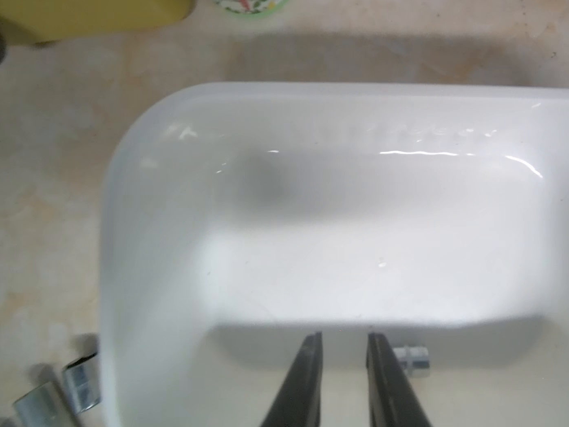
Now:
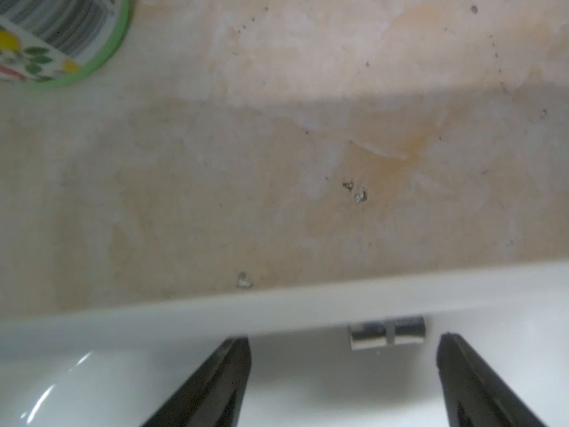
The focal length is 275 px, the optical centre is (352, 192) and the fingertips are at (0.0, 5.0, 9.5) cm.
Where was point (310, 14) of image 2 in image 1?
out of view
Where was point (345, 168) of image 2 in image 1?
[419, 80]
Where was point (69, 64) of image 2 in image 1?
[271, 4]
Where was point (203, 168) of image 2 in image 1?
[334, 73]
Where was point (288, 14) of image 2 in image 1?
out of view
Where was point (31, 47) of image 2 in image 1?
out of view
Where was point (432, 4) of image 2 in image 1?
out of view
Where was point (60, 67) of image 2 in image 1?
[267, 5]
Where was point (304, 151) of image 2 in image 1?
[395, 67]
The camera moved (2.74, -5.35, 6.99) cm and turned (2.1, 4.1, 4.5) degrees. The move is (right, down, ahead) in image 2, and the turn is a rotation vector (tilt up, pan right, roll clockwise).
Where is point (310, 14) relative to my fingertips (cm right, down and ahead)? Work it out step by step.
Match in image 1: out of view, so can't triangulate
Depth by eye ≈ 10.9 cm
Right of the camera ≈ -1.6 cm
Down from the camera ≈ -6.6 cm
From the fingertips = (right, down, depth) − fingertips = (-1.6, -6.6, 10.9) − (0.0, 5.0, 9.5) = (-1.6, -11.6, 1.4) cm
If I closed now, would that point be between the fingertips? no
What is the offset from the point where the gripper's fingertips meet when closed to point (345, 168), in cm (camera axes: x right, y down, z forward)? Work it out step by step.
Match in image 1: (419, 80)
Lens distortion: small, but non-square pixels can throw off triangulation
Depth by eye ≈ 10.9 cm
Right of the camera = (x − centre x) × depth / focal length = (345 − 352) × 10.9 / 275 = -0.3 cm
Down from the camera = (y − centre y) × depth / focal length = (168 − 192) × 10.9 / 275 = -1.0 cm
From the fingertips = (right, down, depth) − fingertips = (-0.3, -1.0, 10.9) − (0.0, 5.0, 9.5) = (-0.3, -6.0, 1.4) cm
If I closed now, would that point be between the fingertips? no
